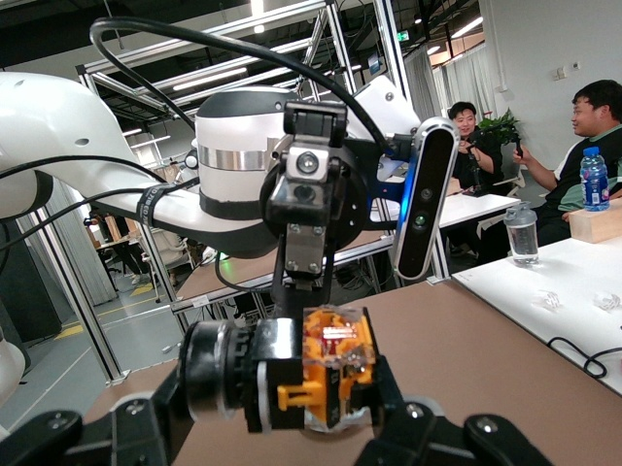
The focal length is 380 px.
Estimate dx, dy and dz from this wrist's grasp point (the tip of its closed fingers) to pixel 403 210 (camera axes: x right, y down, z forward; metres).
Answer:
(0.072, -0.076, 0.089)

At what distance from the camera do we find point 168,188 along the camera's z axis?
0.376 m

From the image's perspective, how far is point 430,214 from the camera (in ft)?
0.809

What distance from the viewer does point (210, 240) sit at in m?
0.356

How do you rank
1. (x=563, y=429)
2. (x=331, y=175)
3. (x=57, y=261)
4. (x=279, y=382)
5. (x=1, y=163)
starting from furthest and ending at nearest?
(x=57, y=261) → (x=563, y=429) → (x=1, y=163) → (x=331, y=175) → (x=279, y=382)

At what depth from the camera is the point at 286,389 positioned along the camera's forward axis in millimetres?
121

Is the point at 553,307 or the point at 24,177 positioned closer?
the point at 24,177

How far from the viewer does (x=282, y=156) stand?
21.3 cm

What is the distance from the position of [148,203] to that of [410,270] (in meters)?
0.255

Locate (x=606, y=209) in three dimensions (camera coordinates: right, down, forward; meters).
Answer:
(0.986, -0.086, 1.251)

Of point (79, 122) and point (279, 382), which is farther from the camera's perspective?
point (79, 122)

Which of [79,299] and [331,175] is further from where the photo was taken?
[79,299]

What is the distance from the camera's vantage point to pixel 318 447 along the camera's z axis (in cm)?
72.5

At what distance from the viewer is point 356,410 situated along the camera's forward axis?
12.6cm

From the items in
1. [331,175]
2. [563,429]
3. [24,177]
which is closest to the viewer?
[331,175]

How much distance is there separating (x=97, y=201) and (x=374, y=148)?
0.298 meters

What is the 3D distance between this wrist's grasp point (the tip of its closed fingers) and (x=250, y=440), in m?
0.744

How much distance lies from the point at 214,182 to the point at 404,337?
83.8 cm

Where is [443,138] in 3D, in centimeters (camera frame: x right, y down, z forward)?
(7.8, -5.8, 22.6)

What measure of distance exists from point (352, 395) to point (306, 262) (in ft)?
0.442

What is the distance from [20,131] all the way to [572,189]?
2235 mm

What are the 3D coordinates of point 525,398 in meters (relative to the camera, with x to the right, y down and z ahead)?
(0.401, 0.310, 0.704)

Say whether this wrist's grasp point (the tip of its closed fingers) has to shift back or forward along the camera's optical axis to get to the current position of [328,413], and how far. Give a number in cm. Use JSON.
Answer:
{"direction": "back", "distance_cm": 4.0}

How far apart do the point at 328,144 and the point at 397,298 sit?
3.644 feet

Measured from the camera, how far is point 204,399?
0.123 m

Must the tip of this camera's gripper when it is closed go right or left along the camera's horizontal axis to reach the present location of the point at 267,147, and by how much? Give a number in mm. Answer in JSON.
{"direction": "left", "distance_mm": 24}

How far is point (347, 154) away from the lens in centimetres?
25.1
